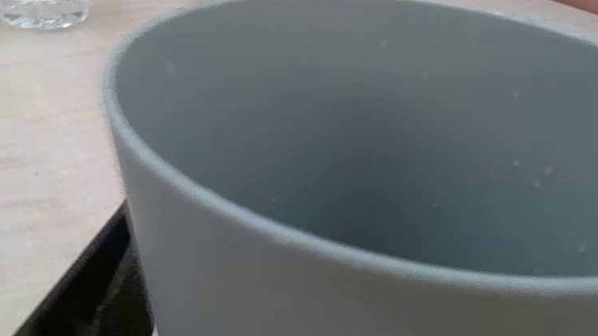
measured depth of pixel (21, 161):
27.5 cm
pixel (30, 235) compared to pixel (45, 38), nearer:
pixel (30, 235)
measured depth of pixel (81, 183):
26.4 cm
